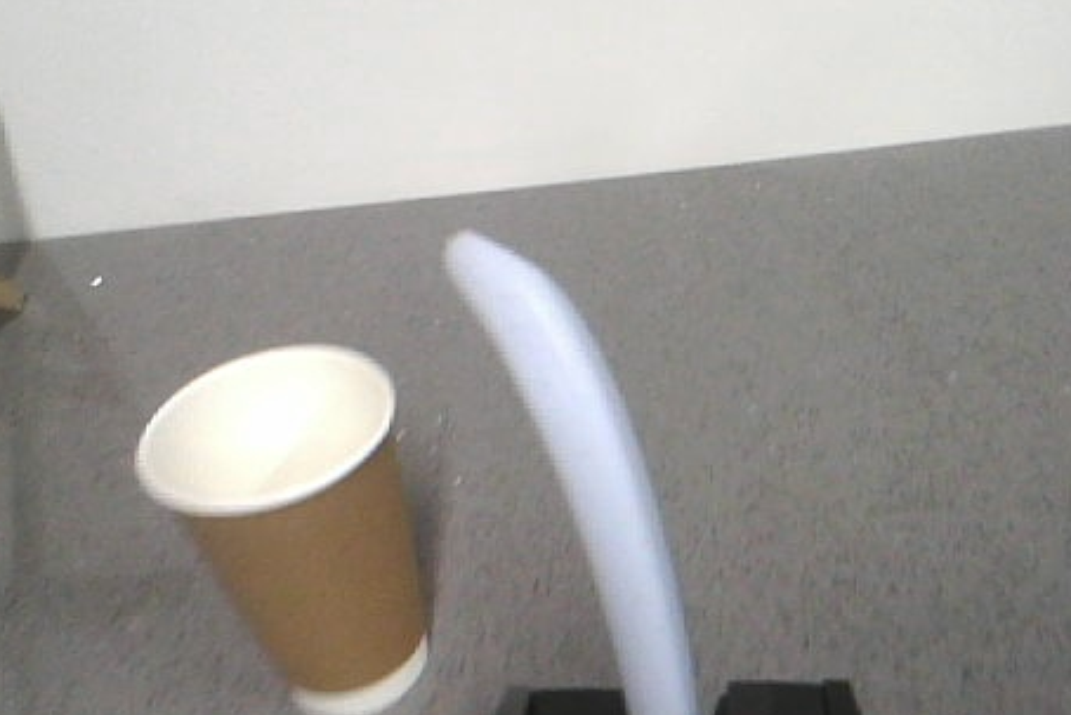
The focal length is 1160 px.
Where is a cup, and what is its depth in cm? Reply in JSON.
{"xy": [270, 451], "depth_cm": 44.8}
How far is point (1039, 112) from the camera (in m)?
0.827
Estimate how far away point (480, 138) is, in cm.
80.4
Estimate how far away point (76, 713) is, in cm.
48.7
